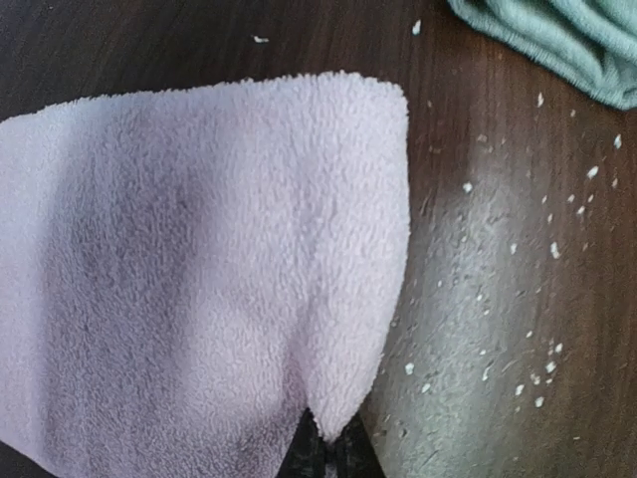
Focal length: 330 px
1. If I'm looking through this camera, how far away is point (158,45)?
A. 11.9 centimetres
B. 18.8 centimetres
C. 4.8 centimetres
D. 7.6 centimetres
A
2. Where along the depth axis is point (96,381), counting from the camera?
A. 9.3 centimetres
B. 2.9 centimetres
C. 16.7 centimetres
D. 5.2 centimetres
A
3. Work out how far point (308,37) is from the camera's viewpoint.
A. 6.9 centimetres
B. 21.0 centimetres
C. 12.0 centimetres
C
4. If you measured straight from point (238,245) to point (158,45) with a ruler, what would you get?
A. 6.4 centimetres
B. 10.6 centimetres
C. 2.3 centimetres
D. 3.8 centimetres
B
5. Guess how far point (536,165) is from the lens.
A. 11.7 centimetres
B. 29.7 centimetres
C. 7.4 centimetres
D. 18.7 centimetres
A
